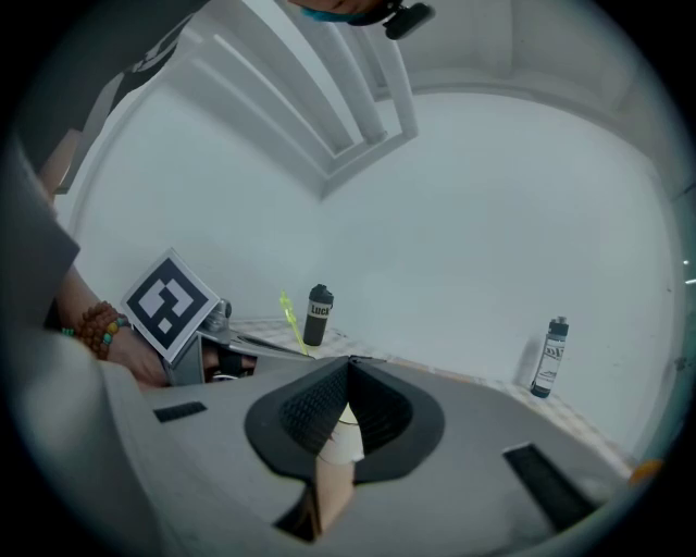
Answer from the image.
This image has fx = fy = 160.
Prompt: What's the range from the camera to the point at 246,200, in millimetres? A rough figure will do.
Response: Depth: 569mm.

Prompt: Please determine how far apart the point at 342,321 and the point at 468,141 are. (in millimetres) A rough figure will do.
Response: About 1092mm.

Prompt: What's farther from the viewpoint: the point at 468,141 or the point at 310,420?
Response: It would be the point at 468,141.

